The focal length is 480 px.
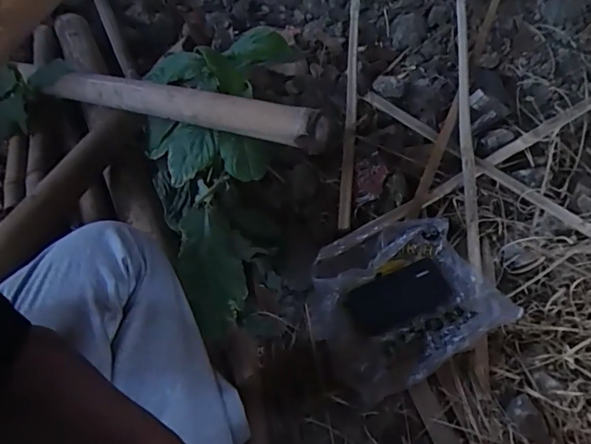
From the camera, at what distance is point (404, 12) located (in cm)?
119.8

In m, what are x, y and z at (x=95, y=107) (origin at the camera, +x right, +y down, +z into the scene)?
(-0.356, -0.204, 0.859)

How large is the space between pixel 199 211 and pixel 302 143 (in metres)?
0.17

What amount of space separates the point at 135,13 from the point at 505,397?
118.0 centimetres

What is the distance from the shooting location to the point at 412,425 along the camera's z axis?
70.2 centimetres

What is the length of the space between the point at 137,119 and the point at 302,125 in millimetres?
374

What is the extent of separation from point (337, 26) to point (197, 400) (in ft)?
3.21

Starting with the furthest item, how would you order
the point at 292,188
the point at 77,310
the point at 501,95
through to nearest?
the point at 501,95, the point at 292,188, the point at 77,310

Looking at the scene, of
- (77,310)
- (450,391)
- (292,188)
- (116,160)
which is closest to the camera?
(77,310)

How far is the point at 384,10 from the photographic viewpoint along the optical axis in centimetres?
120.3

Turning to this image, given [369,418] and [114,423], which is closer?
[114,423]

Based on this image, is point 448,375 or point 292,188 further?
point 292,188

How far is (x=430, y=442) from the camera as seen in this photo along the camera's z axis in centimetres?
67.1

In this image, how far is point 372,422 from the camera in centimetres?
70.1

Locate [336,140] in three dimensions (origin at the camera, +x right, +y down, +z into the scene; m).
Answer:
(0.088, -0.177, 1.045)

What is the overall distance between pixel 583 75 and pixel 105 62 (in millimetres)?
1080

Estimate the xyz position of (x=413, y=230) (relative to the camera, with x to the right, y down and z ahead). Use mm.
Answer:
(202, 15, 822)

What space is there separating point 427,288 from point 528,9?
0.82 metres

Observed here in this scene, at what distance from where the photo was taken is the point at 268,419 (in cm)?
66.7

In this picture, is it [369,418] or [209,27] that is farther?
[209,27]

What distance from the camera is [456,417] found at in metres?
0.68

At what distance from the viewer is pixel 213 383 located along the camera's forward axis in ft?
1.96

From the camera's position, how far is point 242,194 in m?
0.81
